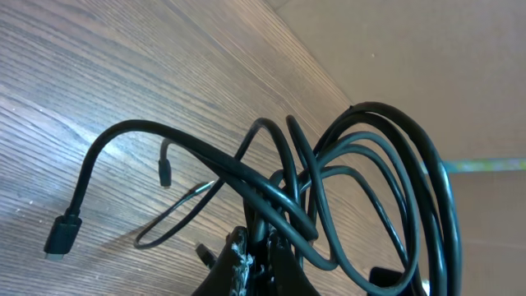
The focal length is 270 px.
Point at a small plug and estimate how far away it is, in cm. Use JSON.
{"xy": [165, 168], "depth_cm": 33.5}
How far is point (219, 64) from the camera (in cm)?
41.3
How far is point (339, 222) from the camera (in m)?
0.589
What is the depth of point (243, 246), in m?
0.080
